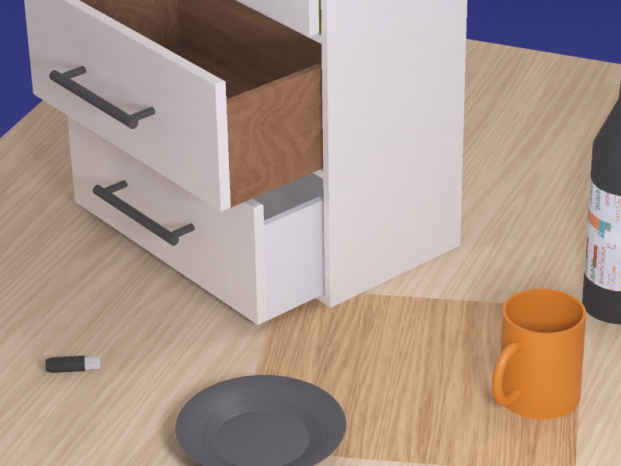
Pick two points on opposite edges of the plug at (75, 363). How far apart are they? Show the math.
True span ≈ 5.2 cm
Endpoints: (45, 365), (99, 362)
Apparent span = sqrt((99 - 45)^2 + (365 - 362)^2) = 54 px
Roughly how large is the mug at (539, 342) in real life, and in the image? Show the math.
True span ≈ 12.4 cm
Endpoints: (533, 418), (544, 288)
Apparent span = sqrt((544 - 533)^2 + (418 - 288)^2) = 130 px
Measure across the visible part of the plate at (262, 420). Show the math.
True span ≈ 15.8 cm
Endpoints: (176, 420), (345, 420)
Apparent span = 345 - 176 = 169 px
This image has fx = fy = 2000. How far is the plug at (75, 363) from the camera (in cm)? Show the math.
Distance from the camera = focal length * true span / apparent span = 2000 * 5.2 / 54 = 192.6 cm
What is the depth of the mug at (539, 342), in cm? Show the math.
Distance from the camera = focal length * true span / apparent span = 2000 * 12.4 / 130 = 190.8 cm
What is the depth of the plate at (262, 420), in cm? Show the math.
Distance from the camera = focal length * true span / apparent span = 2000 * 15.8 / 169 = 187.0 cm
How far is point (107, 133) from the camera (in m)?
2.042
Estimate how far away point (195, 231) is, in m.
2.054
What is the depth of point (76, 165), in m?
2.206
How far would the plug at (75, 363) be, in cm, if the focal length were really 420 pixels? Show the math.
Distance from the camera = focal length * true span / apparent span = 420 * 5.2 / 54 = 40.4 cm
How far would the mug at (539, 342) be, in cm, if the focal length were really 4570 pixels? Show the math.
Distance from the camera = focal length * true span / apparent span = 4570 * 12.4 / 130 = 435.9 cm
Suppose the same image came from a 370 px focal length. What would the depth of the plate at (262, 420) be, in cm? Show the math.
Distance from the camera = focal length * true span / apparent span = 370 * 15.8 / 169 = 34.6 cm
